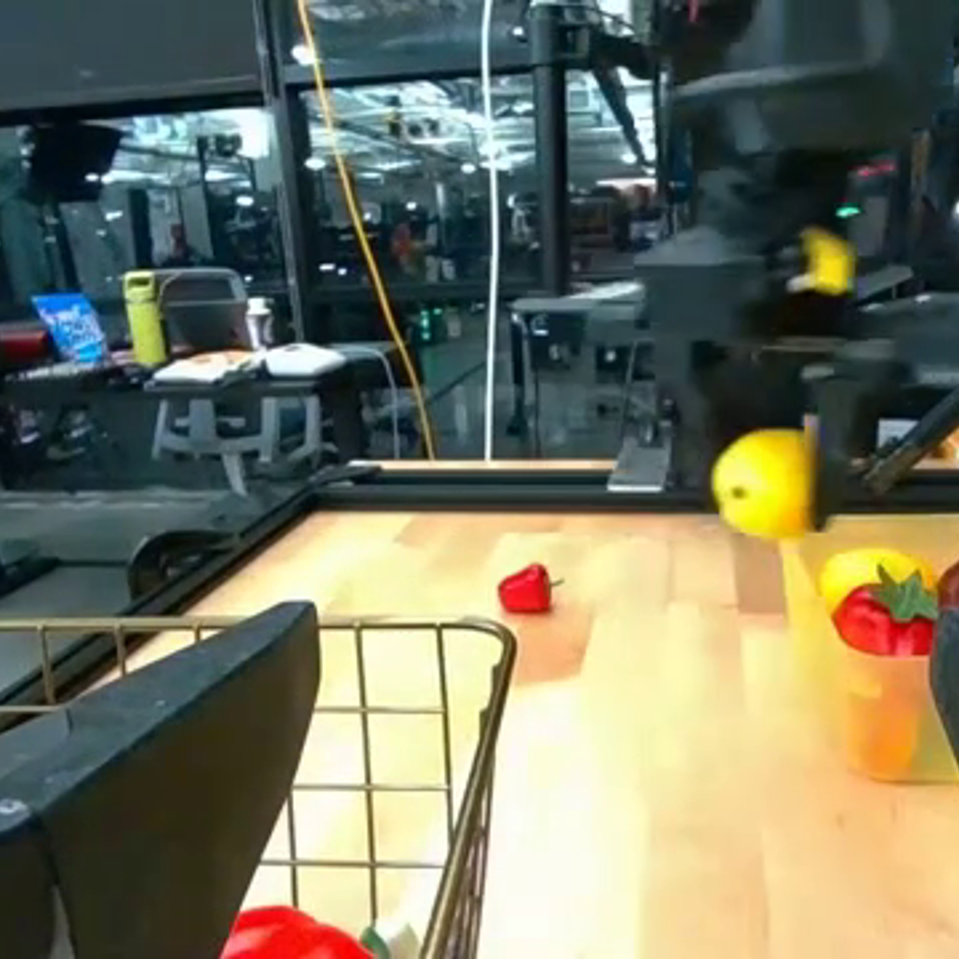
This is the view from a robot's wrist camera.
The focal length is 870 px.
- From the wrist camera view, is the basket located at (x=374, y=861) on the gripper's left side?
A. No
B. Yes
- B. Yes
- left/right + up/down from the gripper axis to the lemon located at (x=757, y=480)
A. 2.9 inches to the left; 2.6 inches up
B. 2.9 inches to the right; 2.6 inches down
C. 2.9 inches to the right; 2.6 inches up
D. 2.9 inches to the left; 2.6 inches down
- B. 2.9 inches to the right; 2.6 inches down
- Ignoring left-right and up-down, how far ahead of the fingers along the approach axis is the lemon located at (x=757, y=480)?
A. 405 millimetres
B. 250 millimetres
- B. 250 millimetres
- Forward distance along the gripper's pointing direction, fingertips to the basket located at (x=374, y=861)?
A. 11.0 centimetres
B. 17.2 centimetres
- B. 17.2 centimetres
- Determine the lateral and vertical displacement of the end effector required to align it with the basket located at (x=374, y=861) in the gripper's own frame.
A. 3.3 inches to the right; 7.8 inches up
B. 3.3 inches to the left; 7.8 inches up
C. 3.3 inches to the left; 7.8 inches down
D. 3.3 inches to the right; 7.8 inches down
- C. 3.3 inches to the left; 7.8 inches down
